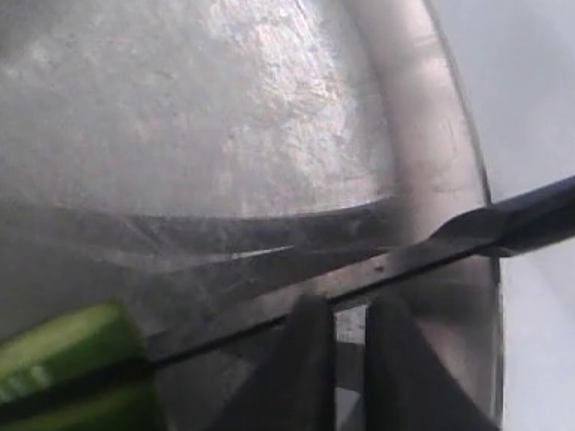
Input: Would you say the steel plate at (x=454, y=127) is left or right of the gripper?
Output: right
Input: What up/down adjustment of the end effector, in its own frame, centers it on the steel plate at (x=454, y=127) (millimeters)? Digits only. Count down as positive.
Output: -9
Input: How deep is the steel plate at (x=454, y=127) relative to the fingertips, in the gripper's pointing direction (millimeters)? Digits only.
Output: 87
